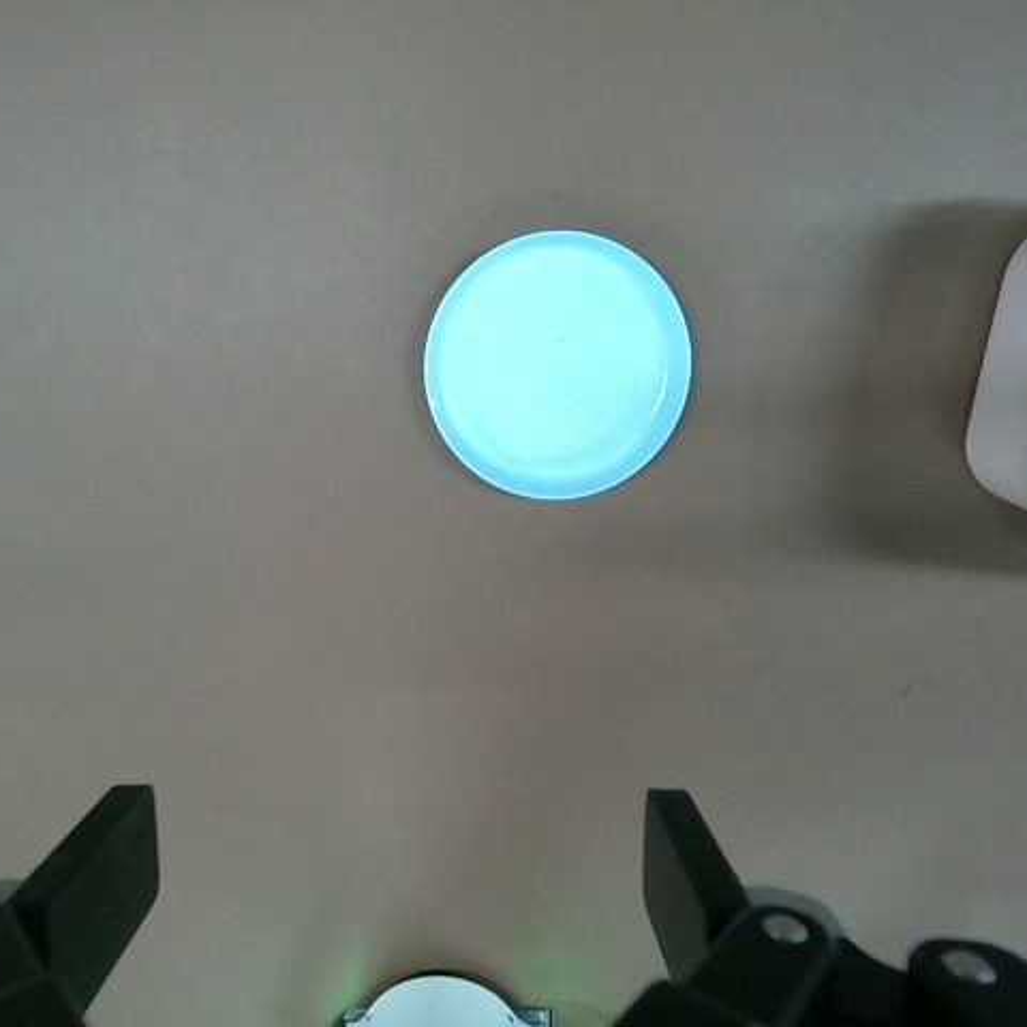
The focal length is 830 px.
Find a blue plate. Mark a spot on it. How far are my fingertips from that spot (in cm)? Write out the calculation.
Where the fingertips would meet: at (399, 836), depth ~ 16.4 cm
Blue plate: at (557, 343), depth ~ 58.8 cm
Ahead = object depth - fingertip depth = 58.8 - 16.4 = 42.4 cm
Right of the fingertips ~ 8.5 cm
Down from the fingertips ~ -18.9 cm
Total distance = sqrt(ahead**2 + right**2 + down**2) = sqrt(42.4**2 + 8.5**2 + (-18.9)**2) = 47.2 cm
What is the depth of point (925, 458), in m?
0.600
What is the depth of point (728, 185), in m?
0.561
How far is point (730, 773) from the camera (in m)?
0.669
